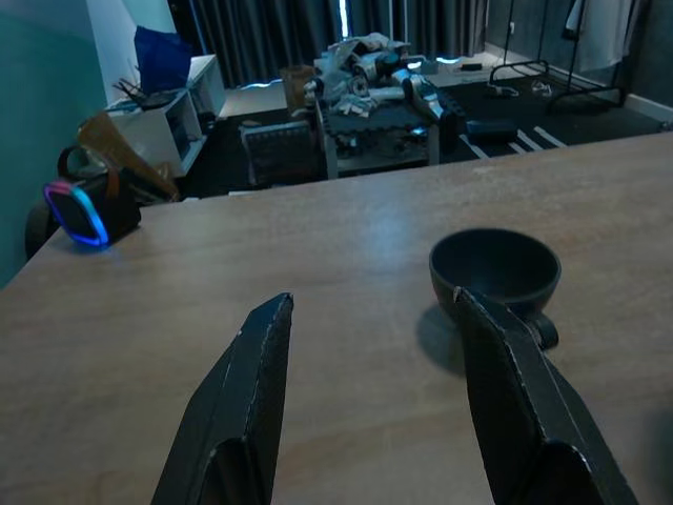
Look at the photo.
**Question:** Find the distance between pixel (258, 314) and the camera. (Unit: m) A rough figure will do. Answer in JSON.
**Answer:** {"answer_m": 0.10}

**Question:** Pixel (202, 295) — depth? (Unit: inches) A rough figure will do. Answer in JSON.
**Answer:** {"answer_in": 18}

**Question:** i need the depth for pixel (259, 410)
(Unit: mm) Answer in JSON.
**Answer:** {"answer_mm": 72}

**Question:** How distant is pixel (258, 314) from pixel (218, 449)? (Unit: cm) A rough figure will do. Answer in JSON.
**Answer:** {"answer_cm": 4}

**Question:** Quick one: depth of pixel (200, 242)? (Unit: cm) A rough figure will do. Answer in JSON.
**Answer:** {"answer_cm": 54}

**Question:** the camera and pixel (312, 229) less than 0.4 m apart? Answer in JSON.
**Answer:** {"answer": false}

